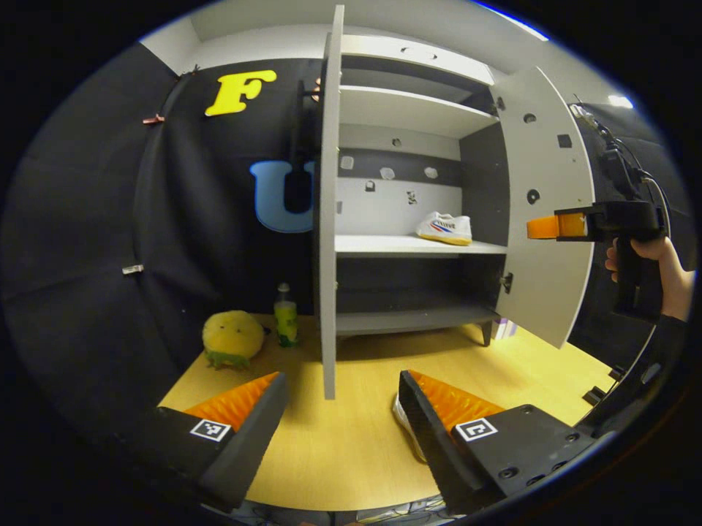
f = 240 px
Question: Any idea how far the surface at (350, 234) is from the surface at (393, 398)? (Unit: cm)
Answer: It's about 55.4 centimetres.

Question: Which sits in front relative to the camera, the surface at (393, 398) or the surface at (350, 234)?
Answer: The surface at (393, 398) is in front.

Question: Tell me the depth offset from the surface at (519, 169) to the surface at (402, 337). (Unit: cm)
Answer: It's 22.8 centimetres deeper.

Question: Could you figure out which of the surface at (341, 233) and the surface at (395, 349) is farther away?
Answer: I'd go with the surface at (341, 233).

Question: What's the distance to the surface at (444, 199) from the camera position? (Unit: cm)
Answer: Roughly 75.3 centimetres.

